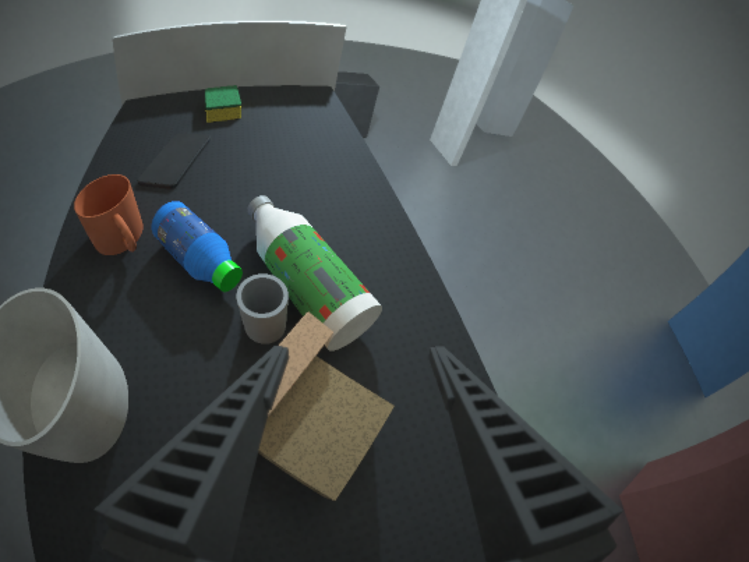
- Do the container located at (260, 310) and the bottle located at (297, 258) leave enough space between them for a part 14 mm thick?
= no
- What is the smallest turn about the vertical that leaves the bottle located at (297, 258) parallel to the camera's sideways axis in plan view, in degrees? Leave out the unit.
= 49
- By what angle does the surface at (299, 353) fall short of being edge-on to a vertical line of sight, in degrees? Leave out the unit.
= 78
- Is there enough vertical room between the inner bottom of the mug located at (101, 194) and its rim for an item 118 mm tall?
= no
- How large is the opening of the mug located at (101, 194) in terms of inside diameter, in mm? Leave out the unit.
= 73
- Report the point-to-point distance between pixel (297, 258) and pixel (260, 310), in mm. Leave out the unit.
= 71
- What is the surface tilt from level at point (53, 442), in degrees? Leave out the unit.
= 89
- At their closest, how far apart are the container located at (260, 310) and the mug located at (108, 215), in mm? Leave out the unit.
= 146
